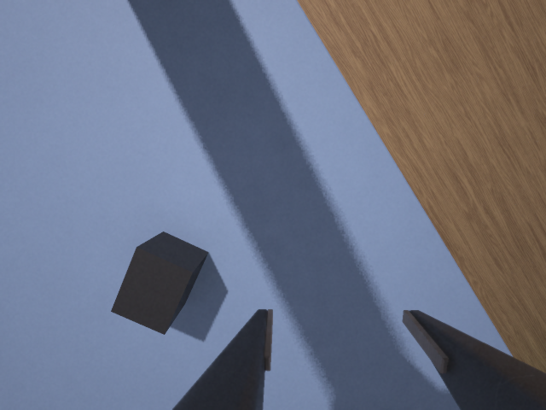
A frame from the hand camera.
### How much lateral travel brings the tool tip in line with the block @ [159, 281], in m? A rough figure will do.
0.12 m left

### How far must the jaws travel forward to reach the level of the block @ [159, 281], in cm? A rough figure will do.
9 cm

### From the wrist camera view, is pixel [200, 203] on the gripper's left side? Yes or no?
yes

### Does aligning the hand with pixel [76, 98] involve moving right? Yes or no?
no

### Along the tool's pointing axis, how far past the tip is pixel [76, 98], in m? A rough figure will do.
0.14 m

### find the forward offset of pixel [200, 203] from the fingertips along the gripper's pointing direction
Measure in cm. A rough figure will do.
14 cm

